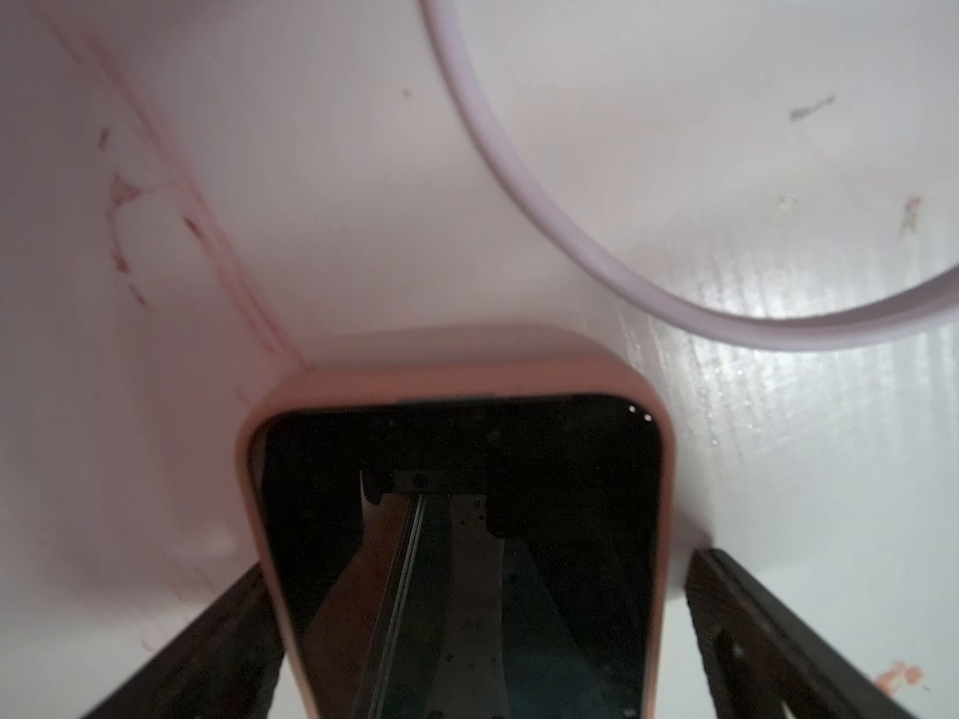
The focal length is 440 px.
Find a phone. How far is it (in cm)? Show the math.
Location: (459, 497)
Edges: (256, 537), (667, 537)
Size in the image = 667 - 256 = 411 px
Physical size ≈ 7.2 cm
Distance from the camera = focal length × physical size / size in the image = 440 × 7.2 / 411 = 7.7 cm
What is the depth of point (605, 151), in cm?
7.0
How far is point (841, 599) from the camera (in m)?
0.100
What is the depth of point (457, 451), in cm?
7.4
